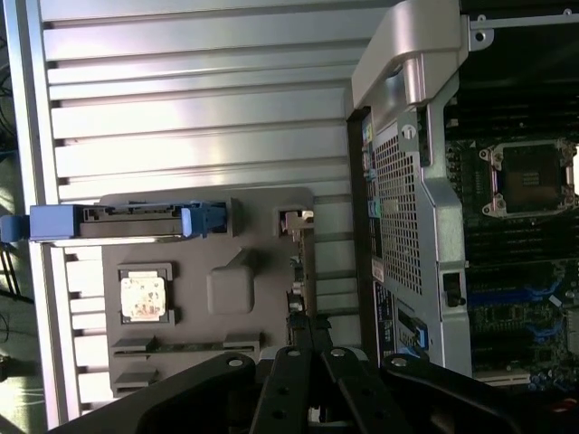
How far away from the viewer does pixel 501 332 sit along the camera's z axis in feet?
1.178

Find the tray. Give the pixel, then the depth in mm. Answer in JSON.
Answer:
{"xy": [225, 290], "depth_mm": 229}

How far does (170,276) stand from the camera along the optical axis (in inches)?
14.08

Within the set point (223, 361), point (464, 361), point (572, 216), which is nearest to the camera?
point (223, 361)

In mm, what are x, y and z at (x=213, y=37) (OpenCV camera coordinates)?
(-77, -190, 365)

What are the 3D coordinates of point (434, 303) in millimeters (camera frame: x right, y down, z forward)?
(88, 49, 213)

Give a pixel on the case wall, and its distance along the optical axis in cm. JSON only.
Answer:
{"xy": [425, 181], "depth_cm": 21.8}

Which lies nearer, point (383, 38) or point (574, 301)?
point (383, 38)

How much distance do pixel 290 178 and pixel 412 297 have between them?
0.177 m

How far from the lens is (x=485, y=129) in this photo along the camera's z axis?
35.0 cm

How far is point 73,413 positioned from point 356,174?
1.295 feet

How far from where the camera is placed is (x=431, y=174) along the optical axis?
0.219m

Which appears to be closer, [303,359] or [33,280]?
[303,359]

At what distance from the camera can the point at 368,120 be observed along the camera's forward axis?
329mm

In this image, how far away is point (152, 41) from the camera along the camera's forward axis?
1.200 ft

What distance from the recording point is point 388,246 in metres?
0.300

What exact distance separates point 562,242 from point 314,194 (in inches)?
10.04

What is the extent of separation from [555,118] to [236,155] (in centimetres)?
32.3

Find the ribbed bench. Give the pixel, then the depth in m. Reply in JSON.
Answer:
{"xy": [181, 108], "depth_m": 0.369}

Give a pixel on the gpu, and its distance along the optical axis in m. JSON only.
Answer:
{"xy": [298, 271], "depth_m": 0.302}

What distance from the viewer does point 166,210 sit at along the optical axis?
0.716ft
